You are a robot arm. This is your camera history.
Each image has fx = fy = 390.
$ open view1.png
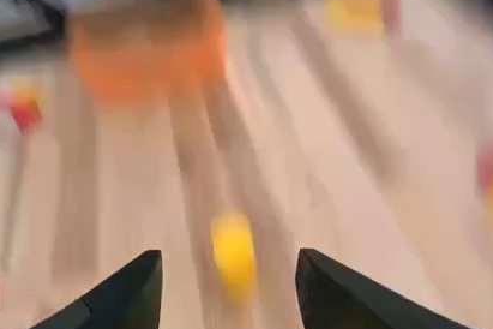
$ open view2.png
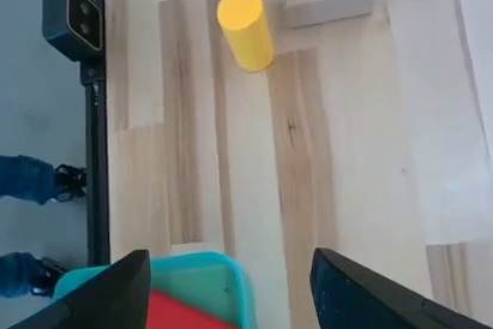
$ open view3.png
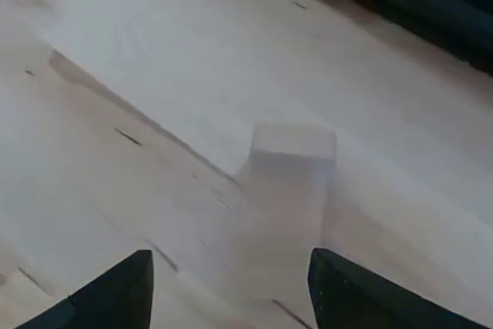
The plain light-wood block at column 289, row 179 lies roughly 6.9 centimeters from the fingertips.
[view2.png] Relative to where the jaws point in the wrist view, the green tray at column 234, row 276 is 9.6 centimeters down.
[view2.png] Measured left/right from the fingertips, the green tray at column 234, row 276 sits 2.0 centimeters right.
